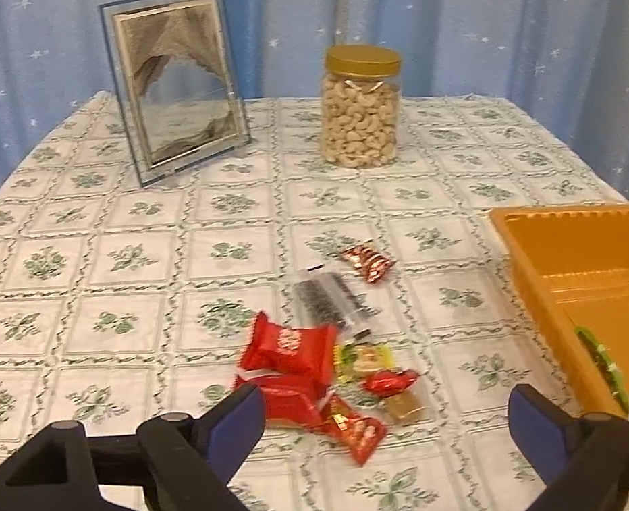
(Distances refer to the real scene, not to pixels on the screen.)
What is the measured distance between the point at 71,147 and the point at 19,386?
440mm

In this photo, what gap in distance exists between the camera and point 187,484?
0.07 meters

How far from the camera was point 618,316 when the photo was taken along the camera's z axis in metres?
0.40

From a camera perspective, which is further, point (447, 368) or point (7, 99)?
point (7, 99)

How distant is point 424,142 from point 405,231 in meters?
0.23

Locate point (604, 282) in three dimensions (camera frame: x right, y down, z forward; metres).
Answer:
(0.284, 0.026, 0.439)

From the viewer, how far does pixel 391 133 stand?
0.62m

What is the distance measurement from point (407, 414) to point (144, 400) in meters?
0.19

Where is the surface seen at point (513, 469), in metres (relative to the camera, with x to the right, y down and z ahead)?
(0.127, 0.140, 0.289)

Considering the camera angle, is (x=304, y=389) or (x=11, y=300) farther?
(x=11, y=300)

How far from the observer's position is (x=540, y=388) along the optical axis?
13.53 inches

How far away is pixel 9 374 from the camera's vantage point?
355 mm

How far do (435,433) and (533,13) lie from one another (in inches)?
34.89

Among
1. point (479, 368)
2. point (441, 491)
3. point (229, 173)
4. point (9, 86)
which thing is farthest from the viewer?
point (9, 86)

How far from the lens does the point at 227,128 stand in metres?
0.63

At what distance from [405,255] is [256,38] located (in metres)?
0.53

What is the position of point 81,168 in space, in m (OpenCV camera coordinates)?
(-0.318, -0.117, 0.627)

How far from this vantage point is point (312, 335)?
367 millimetres

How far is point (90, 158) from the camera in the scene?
2.130ft

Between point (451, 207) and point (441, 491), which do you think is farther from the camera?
point (451, 207)

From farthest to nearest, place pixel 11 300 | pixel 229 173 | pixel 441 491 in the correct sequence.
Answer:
pixel 229 173 → pixel 11 300 → pixel 441 491

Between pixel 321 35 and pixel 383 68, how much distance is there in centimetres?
28.5

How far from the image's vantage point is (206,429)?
0.11 metres
